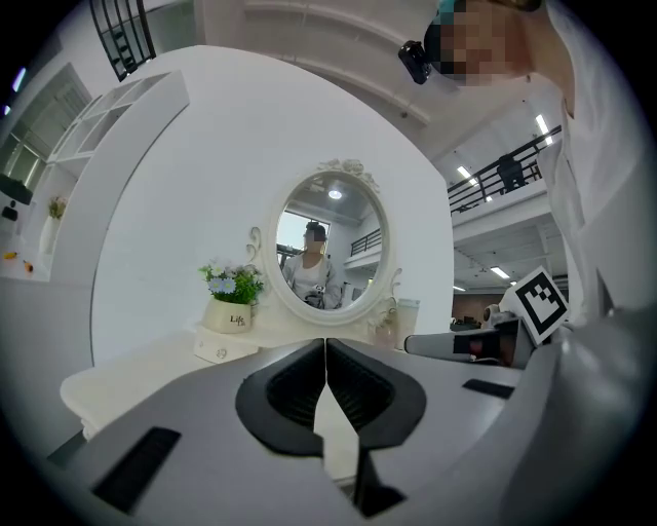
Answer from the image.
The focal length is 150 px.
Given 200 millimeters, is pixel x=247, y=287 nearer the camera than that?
Nope
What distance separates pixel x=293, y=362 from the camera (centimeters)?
Approx. 7.3 centimeters
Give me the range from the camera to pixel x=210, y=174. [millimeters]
Approx. 479 millimeters
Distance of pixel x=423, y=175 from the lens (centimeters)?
Approx. 85.0 centimeters
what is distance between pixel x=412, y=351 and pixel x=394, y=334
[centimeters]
Approx. 40.7 centimeters
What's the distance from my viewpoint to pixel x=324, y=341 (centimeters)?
Approx. 10.6 centimeters
